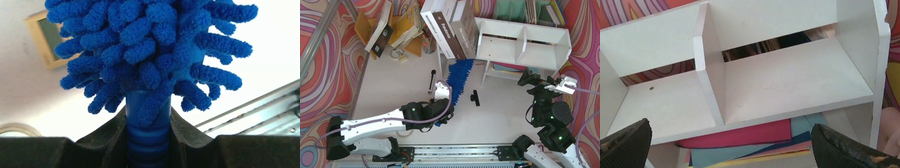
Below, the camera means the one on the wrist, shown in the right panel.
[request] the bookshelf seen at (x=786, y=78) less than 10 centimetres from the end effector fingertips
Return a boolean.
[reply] false
